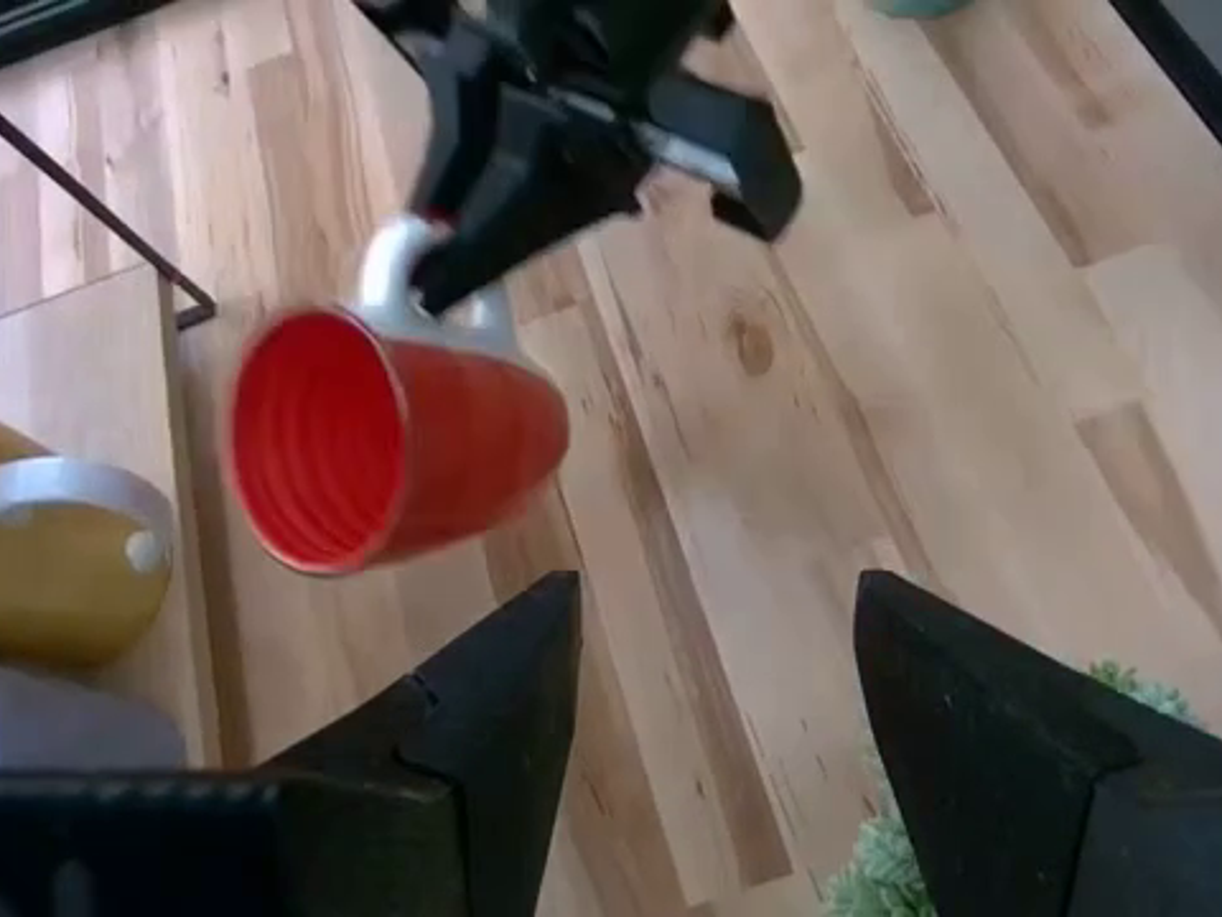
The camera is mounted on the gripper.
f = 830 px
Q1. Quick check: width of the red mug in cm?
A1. 11.8 cm.

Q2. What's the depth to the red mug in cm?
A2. 27.7 cm.

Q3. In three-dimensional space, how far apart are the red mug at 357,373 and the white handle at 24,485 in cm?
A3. 10.7 cm.

